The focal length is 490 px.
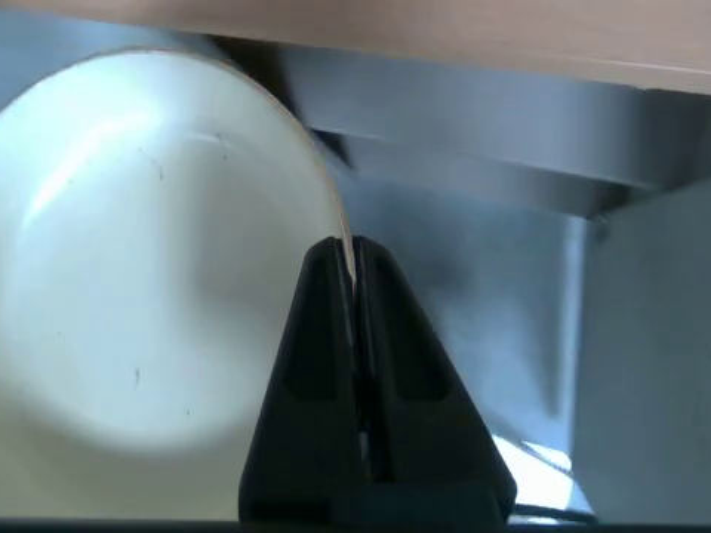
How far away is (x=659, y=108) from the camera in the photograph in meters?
0.567

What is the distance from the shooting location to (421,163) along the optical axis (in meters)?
0.890

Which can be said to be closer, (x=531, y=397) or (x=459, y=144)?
(x=459, y=144)

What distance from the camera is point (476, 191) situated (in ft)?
2.903

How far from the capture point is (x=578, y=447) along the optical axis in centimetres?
79.5

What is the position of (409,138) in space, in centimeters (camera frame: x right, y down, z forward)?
(6.7, -16.3, 62.4)

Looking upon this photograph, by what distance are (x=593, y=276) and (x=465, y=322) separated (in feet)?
0.834

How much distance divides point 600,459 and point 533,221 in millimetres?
427

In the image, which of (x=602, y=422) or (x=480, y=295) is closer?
(x=602, y=422)

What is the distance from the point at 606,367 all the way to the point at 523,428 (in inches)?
12.56

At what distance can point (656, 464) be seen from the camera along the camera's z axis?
0.528 m

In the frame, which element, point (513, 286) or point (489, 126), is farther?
point (513, 286)

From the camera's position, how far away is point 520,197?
0.869 m

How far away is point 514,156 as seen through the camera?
23.72 inches

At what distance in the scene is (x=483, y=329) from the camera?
3.196 ft

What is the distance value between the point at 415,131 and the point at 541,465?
2.204 ft

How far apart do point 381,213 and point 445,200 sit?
127mm

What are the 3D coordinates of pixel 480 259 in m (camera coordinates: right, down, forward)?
(0.240, -0.013, 0.964)

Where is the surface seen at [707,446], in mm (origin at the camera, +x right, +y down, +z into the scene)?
(298, 153, 438)

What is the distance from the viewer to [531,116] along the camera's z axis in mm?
598

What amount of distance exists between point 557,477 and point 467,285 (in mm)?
382
